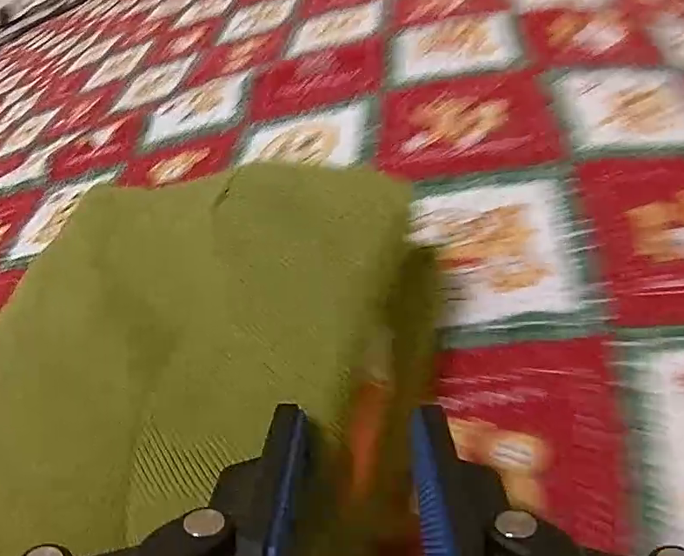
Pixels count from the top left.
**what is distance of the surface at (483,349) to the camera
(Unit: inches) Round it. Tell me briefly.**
The surface at (483,349) appears at a camera distance of 7 in.

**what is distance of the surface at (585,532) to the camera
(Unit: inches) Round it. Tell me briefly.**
The surface at (585,532) appears at a camera distance of 5 in.

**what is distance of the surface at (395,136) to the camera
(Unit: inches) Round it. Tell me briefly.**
The surface at (395,136) appears at a camera distance of 11 in.

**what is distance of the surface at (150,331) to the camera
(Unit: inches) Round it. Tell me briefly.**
The surface at (150,331) appears at a camera distance of 7 in.

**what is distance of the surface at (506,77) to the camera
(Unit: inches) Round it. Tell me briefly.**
The surface at (506,77) appears at a camera distance of 11 in.

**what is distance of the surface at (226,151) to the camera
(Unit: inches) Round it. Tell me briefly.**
The surface at (226,151) appears at a camera distance of 13 in.

